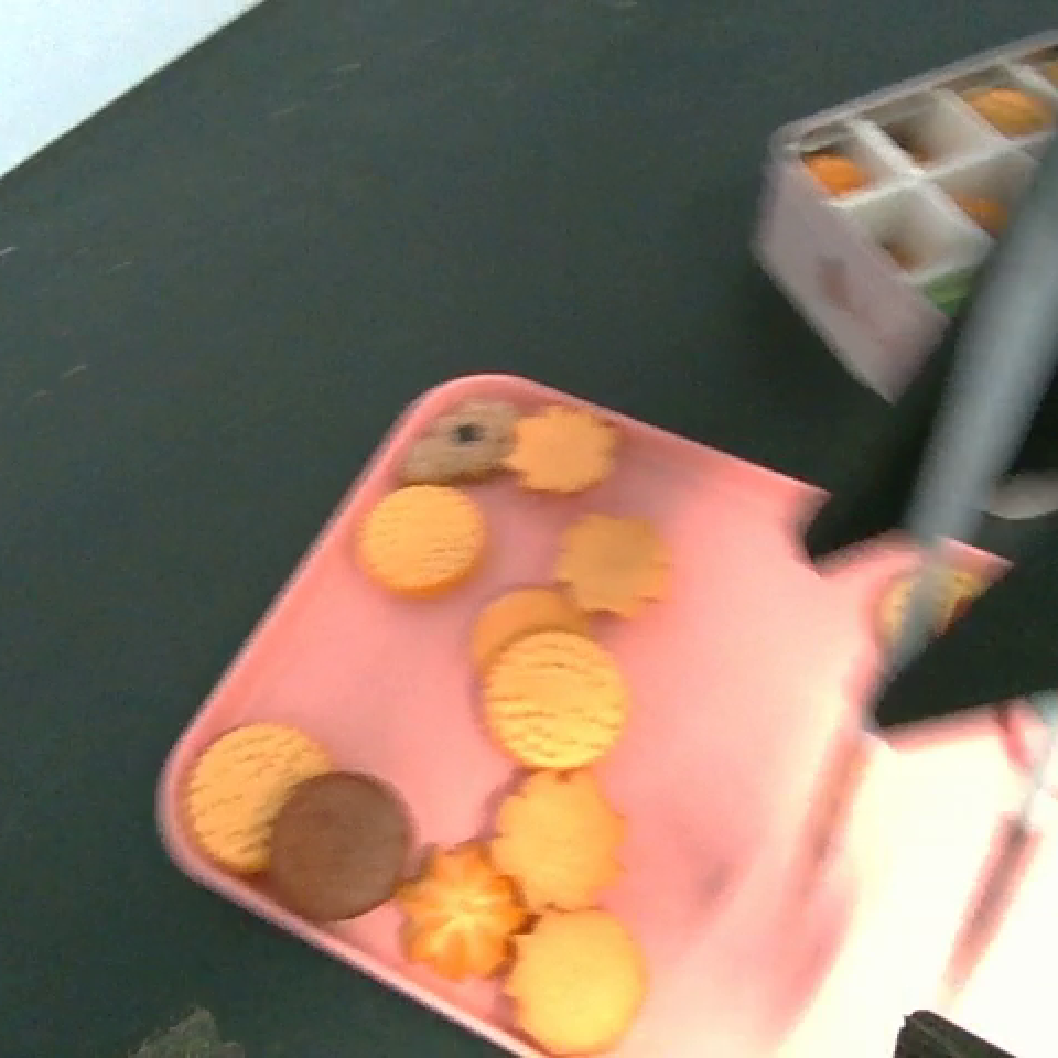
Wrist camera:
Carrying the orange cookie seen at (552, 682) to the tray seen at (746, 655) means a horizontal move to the right in the frame.
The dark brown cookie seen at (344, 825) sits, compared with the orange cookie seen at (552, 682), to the left in the photo.
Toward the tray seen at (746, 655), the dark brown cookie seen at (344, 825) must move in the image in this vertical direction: up.
